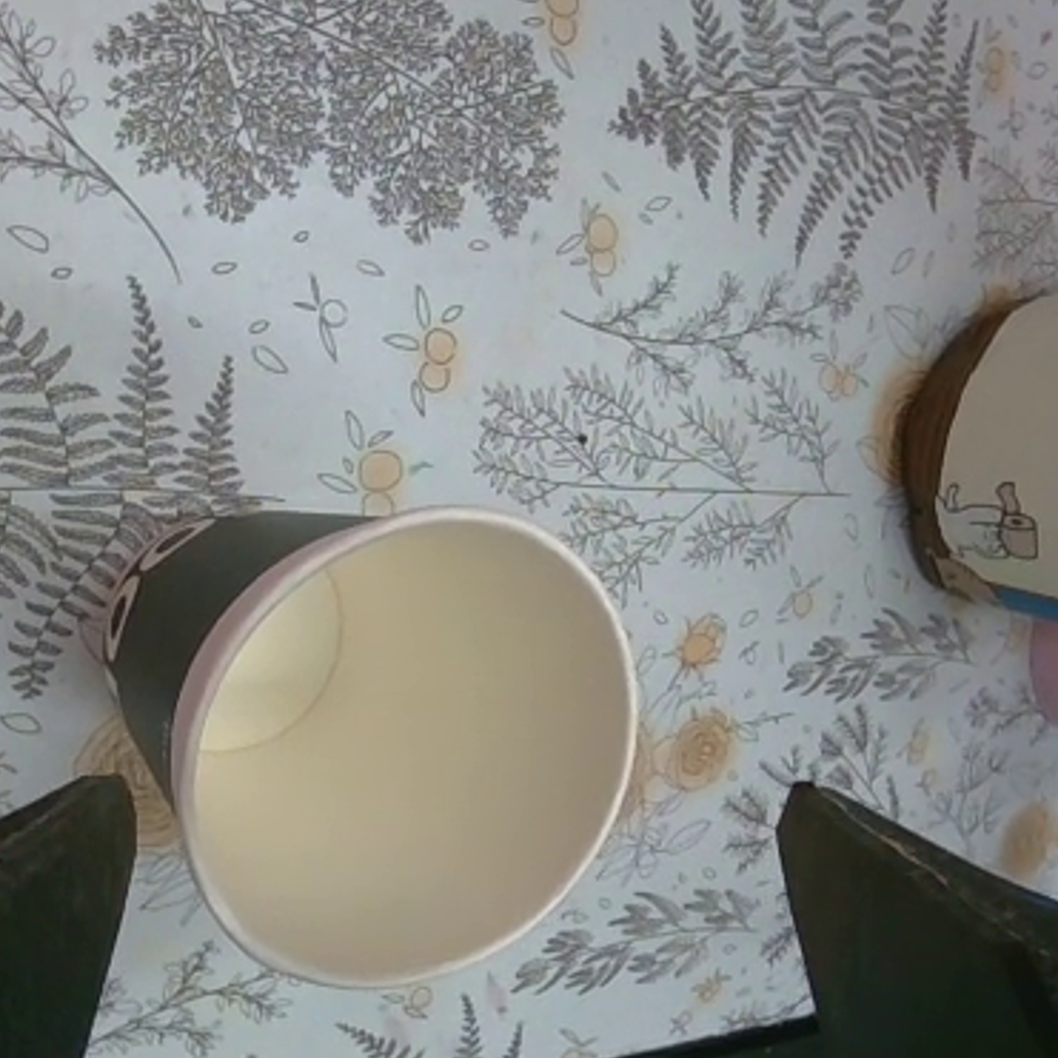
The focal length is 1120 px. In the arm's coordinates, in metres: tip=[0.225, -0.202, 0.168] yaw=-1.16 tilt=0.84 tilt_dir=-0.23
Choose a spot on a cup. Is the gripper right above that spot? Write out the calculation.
Cup: pixel (380, 708)
Spot straight below the gripper: (122, 627)
Error right in the image ≈ 0.054 m
Error up in the image ≈ -0.021 m
Image right, in the arm's axes = (cos(yaw), sin(yaw)) = (cos(-1.16), sin(-1.16)) = (0.399, -0.917)
Image up, in the arm's axes = (-sin(yaw), cos(yaw)) = (0.917, 0.399)
Move = error right * image right + error up * image up = 0.054 * (0.399, -0.917) + (-0.021) * (0.917, 0.399) = (0.002, -0.058) m
Goal = tip + move = (0.225, -0.202) + (0.002, -0.058) = (0.227, -0.260) m
Distance to move = sqrt(0.002^2 + (-0.058)^2) = 0.058 m
Lined up (within 0.02 m)? 0.058 >= 0.02, so no
